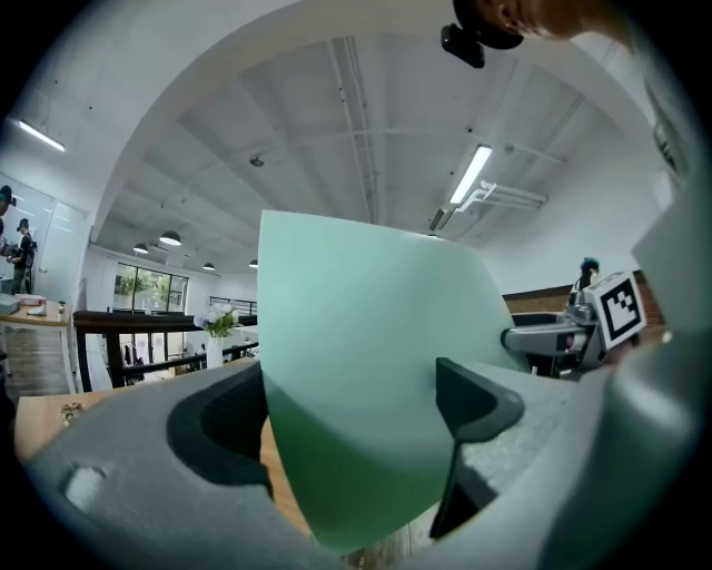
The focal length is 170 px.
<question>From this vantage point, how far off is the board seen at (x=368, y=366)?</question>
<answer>0.088 meters</answer>
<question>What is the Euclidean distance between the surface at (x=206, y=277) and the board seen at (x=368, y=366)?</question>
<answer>9.508 meters</answer>
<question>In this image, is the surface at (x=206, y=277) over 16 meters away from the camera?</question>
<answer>No</answer>
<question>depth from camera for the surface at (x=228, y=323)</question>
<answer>0.647 meters</answer>
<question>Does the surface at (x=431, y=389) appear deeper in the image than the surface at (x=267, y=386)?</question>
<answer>Yes</answer>
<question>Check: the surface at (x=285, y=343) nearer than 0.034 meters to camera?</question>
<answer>No</answer>
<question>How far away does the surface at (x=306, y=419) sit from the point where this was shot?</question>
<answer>0.066 meters</answer>
